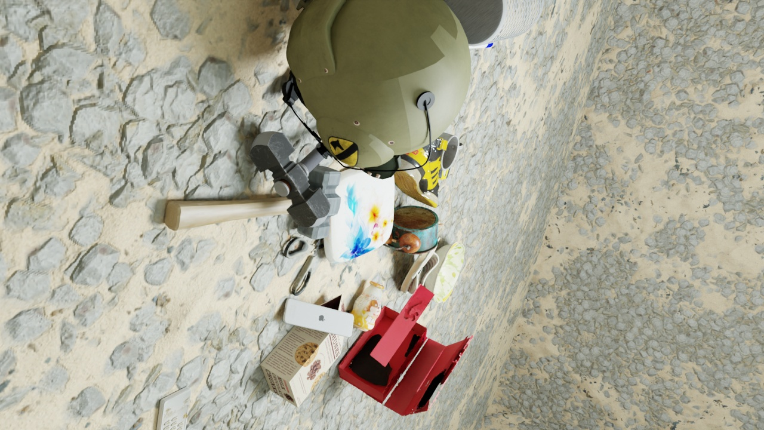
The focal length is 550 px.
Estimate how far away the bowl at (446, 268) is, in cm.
160.5
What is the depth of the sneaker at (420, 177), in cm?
119.2
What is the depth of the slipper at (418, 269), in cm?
136.4
